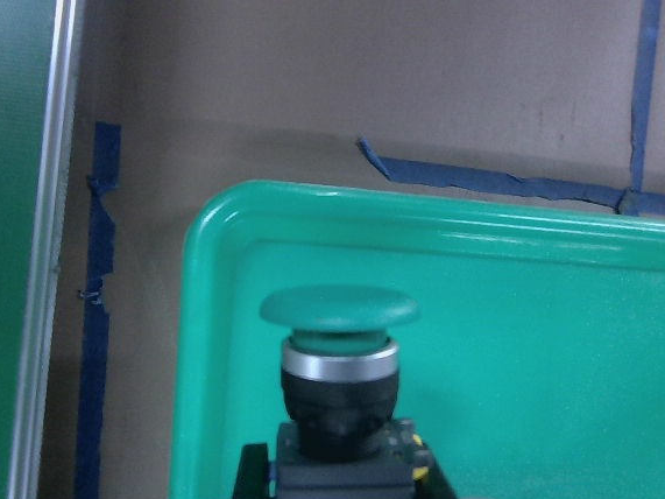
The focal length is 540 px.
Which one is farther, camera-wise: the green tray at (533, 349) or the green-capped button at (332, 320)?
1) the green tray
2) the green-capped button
1)
